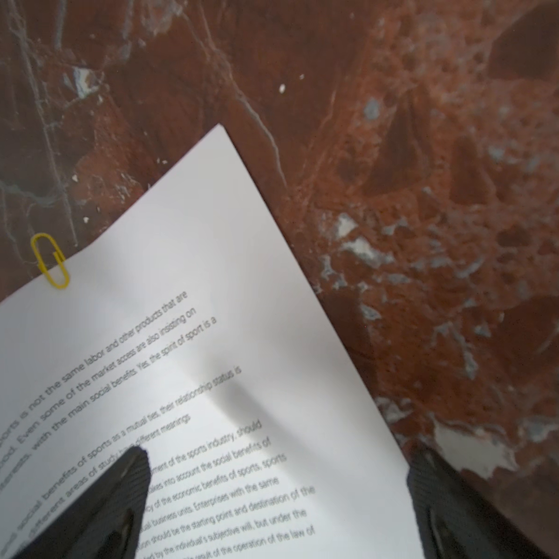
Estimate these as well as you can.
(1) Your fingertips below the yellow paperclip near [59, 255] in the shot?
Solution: Yes
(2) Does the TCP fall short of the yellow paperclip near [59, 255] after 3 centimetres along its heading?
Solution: Yes
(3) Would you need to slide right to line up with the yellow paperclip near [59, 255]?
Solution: No
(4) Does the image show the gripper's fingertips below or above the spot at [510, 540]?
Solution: Above
